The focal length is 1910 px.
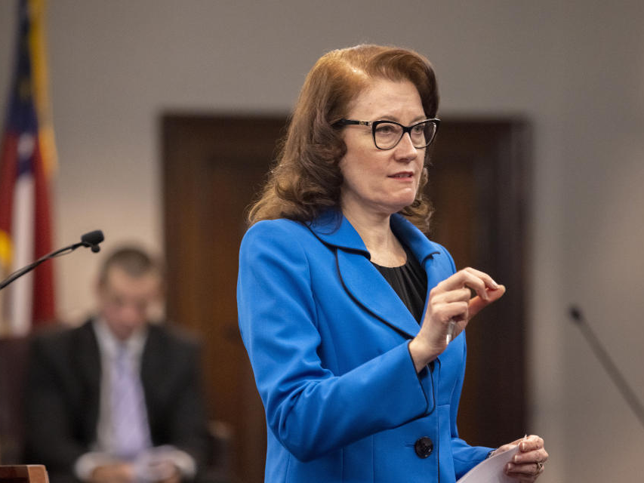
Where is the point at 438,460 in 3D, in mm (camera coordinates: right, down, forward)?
(182, 343, 2990)

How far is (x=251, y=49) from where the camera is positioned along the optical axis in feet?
35.8

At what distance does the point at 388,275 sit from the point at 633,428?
7.13 meters

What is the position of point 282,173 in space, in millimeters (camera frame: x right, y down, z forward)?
(-67, -115, 3264)

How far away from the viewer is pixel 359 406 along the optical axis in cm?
262

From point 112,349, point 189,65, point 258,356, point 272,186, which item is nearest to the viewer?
point 258,356

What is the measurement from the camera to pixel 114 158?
34.8 ft

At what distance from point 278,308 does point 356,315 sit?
0.46 ft

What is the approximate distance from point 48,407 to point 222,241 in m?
3.85

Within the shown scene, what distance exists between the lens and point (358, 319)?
9.42ft

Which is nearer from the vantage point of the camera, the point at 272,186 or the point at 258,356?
the point at 258,356

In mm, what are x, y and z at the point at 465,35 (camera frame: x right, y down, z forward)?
(861, -1239, 11474)

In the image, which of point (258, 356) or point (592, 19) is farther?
point (592, 19)

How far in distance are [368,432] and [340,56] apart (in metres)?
0.73

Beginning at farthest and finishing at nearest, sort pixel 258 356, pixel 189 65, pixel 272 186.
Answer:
pixel 189 65 > pixel 272 186 > pixel 258 356

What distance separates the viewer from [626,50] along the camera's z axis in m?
10.1

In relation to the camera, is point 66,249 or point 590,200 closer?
point 66,249

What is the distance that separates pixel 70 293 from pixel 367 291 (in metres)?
7.63

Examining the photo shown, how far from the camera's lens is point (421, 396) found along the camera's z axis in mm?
2691

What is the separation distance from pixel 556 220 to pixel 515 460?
877cm

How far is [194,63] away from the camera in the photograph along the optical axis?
10760 mm

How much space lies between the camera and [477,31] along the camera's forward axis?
11.5 metres

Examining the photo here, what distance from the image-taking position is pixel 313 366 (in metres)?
2.72
